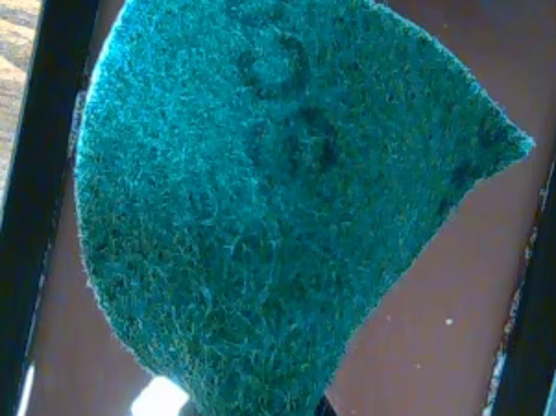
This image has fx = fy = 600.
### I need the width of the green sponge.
4.6 cm.

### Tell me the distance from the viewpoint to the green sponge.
7.6 cm.

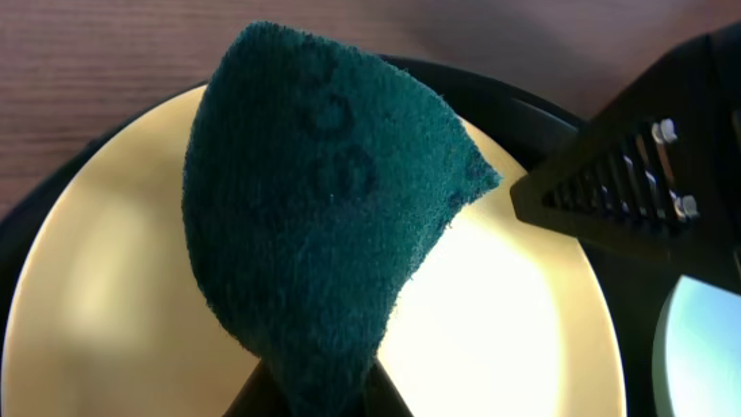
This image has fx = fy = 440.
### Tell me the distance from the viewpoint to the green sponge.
6.7 cm.

